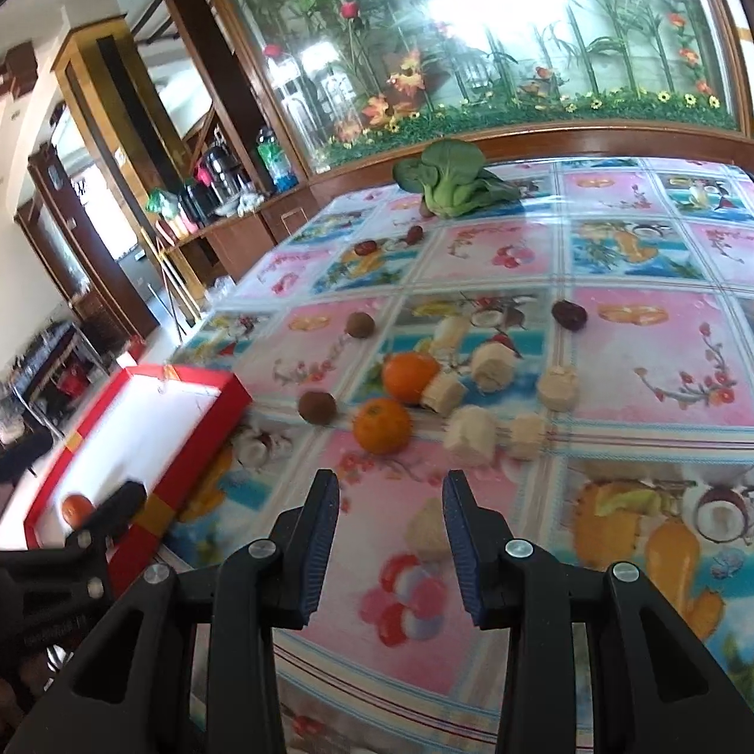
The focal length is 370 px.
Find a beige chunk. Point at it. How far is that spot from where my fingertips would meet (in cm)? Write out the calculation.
Where the fingertips would meet: pixel (393, 485), depth ≈ 12.9 cm
Beige chunk: pixel (471, 427), depth ≈ 17.1 cm
Forward = object depth - fingertip depth = 17.1 - 12.9 = 4.2 cm
Right of the fingertips ≈ 3.8 cm
Down from the fingertips ≈ -1.7 cm
Total distance = √(forward² + right² + down²) = √(4.2² + 3.8² + (-1.7)²) = 5.9 cm
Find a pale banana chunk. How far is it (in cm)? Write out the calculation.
Pixel: (445, 392)
Opposite edges: (429, 409), (458, 378)
Apparent size = √((458 - 429)² + (409 - 378)²) = 42 px
Actual size ≈ 2.3 cm
Distance = focal length · actual size / apparent size = 370 · 2.3 / 42 = 20.3 cm
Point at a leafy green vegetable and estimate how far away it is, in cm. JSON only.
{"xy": [451, 178], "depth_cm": 38.8}
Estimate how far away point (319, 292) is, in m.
0.40
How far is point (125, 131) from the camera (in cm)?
125.2
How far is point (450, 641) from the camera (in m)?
0.12
